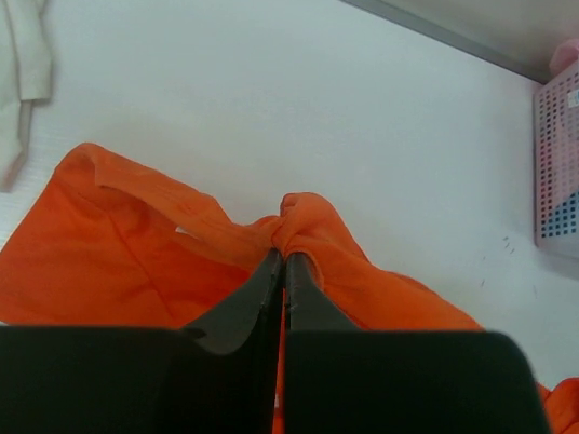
Operator: When you look at this picture and think about how far things are from the camera, which would you say is nearer, the spot at 282,127 or the spot at 52,292?
Robot: The spot at 52,292
Operator: Could you work out the distance between the spot at 282,127 and the spot at 372,214? [cm]
Robot: 15.3 cm
Operator: Is the spot at 37,201 further away from the camera than the spot at 243,334? True or false?
Robot: True
